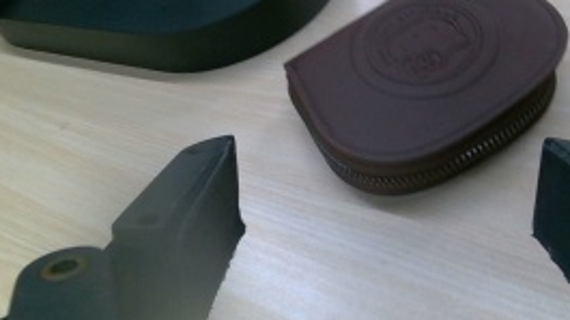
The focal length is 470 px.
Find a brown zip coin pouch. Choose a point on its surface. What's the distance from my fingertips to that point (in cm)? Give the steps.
Where the fingertips would meet: pixel (382, 164), depth ≈ 11.2 cm
Brown zip coin pouch: pixel (424, 86), depth ≈ 17.8 cm
Forward = object depth - fingertip depth = 17.8 - 11.2 = 6.6 cm
Right of the fingertips ≈ 2.1 cm
Down from the fingertips ≈ -2.6 cm
Total distance = √(forward² + right² + down²) = √(6.6² + 2.1² + (-2.6)²) = 7.4 cm
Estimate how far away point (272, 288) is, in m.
0.171
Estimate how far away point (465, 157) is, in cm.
17.0
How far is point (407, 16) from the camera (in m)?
0.204
